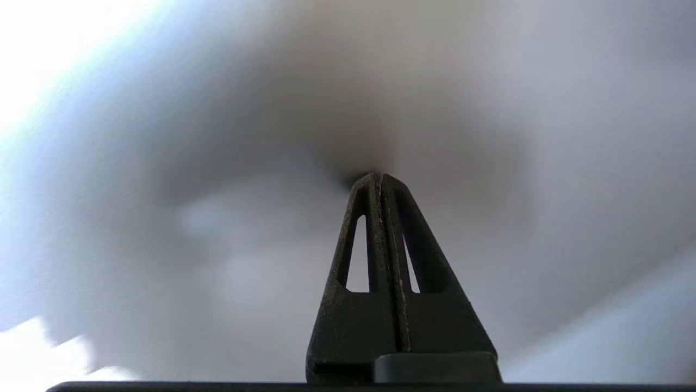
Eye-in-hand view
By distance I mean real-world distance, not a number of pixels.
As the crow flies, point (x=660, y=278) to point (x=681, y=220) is 103 millimetres.
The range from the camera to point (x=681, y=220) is 368 millimetres.
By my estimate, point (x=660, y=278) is 429 millimetres from the camera.
